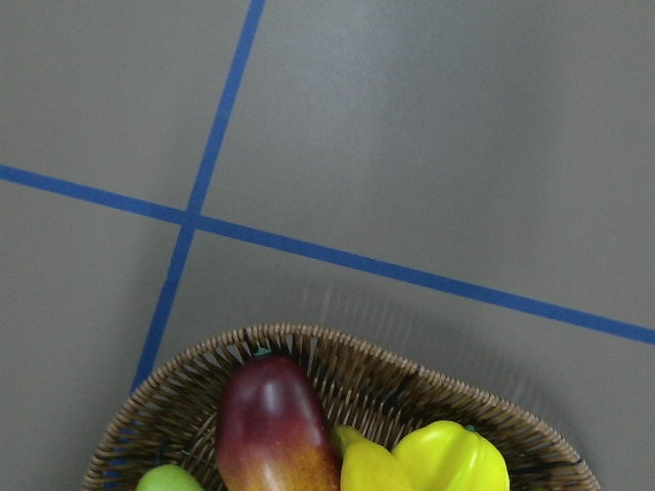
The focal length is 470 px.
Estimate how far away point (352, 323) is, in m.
0.320
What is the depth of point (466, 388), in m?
0.272
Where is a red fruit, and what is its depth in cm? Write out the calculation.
Location: (273, 444)
Opposite edges: (217, 422), (328, 422)
Apparent size = 328 - 217 = 111 px
True size ≈ 6.1 cm
Depth = focal length × true size / apparent size = 470 × 6.1 / 111 = 25.8 cm
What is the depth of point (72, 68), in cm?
33.3
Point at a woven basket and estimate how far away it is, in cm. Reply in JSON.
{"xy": [372, 389], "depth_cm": 29.8}
